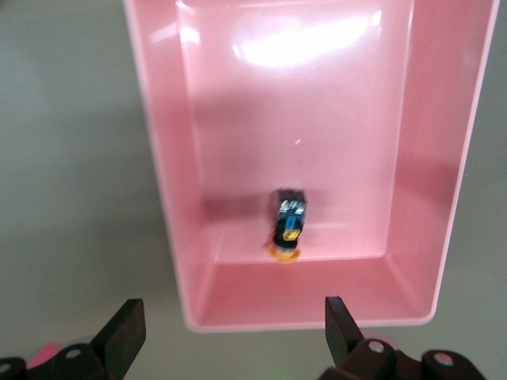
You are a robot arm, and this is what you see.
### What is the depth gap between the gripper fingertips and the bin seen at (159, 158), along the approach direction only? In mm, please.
92

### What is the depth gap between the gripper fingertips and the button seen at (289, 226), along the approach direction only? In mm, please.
175

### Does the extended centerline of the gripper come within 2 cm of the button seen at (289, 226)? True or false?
False.

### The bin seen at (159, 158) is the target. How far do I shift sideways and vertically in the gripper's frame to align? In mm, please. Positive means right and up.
(-65, 76)

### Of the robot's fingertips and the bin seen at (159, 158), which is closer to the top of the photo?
The bin seen at (159, 158).

